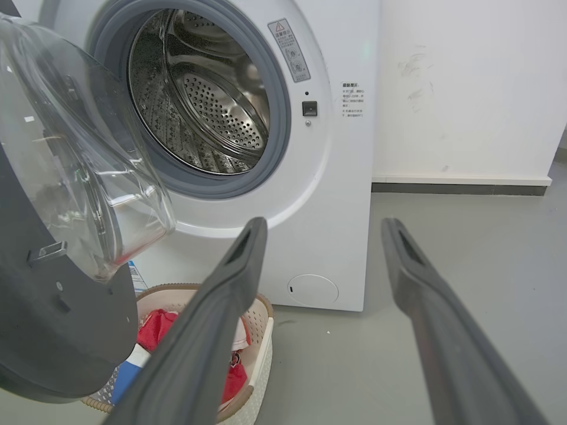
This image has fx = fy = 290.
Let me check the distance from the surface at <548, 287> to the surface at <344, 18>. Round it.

80 centimetres.

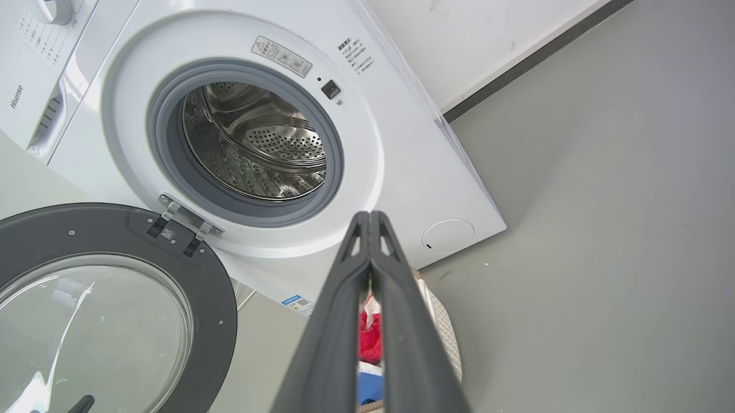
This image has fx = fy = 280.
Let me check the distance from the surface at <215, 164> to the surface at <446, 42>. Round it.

78 centimetres.

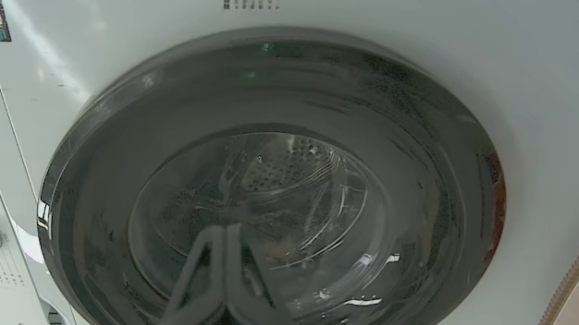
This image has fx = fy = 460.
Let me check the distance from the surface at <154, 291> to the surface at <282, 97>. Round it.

31 centimetres.

